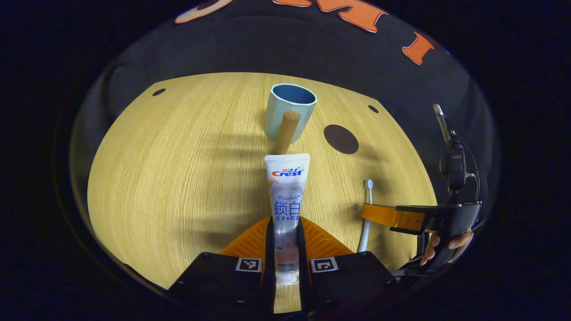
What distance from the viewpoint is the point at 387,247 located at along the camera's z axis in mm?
201

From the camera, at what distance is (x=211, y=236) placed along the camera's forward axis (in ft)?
0.537

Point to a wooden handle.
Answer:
(286,132)

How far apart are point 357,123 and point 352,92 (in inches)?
10.79

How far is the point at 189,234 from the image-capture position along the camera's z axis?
0.155m

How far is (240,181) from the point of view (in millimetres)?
223

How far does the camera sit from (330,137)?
1.042 ft

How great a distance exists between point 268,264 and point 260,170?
0.185 m

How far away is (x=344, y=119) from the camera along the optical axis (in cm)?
37.7

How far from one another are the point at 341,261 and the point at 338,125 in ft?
1.167

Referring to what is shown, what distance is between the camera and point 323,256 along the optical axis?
78mm

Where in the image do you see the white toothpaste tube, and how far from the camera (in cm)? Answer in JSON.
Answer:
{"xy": [287, 187], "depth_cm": 12.2}

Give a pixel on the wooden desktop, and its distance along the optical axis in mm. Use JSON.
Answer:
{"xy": [178, 179], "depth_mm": 197}

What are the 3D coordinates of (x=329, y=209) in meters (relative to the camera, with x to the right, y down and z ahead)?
(0.075, 0.089, 0.226)

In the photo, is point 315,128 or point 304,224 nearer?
point 304,224

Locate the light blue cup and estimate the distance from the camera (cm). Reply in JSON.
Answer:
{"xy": [289, 105], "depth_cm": 19.7}

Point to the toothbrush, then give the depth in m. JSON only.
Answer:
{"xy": [369, 185], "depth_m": 0.260}

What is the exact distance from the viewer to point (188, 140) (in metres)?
0.241

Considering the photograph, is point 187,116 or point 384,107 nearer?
point 187,116

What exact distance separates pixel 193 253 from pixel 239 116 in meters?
0.327

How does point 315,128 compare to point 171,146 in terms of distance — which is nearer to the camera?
point 171,146

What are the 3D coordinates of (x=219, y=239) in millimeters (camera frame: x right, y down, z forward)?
(-98, 125, 166)
